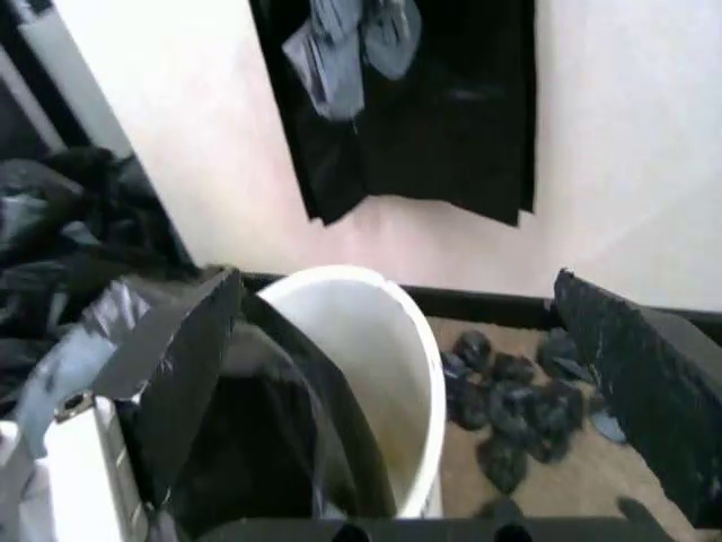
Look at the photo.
What's the depth of the bin @ column 394, row 351 in this frame (cm)? Format: JSON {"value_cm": 39.1}
the depth at the surface at column 650, row 210 (cm)? Format: JSON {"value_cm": 44.9}
Could you check if the surface at column 254, row 269 is closer to the camera than 42 cm? Format: JSON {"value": false}
Taking depth into account, what's the distance between the surface at column 254, row 269 and the bin @ column 394, row 351 (cm)? Format: JSON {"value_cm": 51.0}
For this image, determine the depth of the surface at column 520, row 128. Give it in cm. Format: JSON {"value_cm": 37.2}
